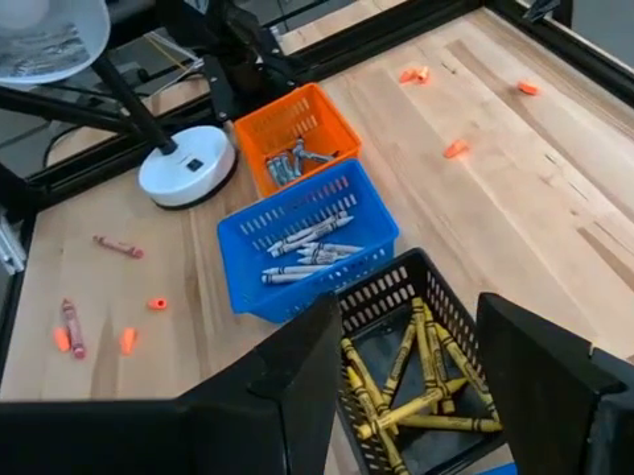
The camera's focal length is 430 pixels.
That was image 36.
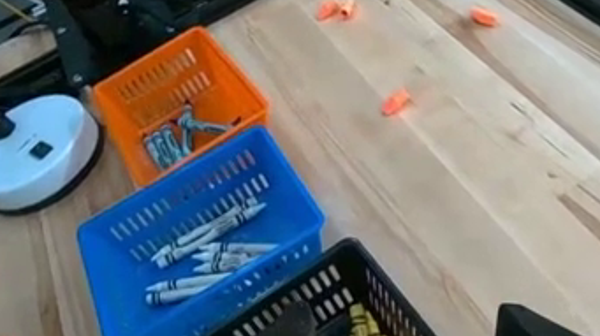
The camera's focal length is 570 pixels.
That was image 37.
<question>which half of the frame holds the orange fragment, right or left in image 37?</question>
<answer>Right.</answer>
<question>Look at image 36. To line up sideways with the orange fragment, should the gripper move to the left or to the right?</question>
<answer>Right.</answer>
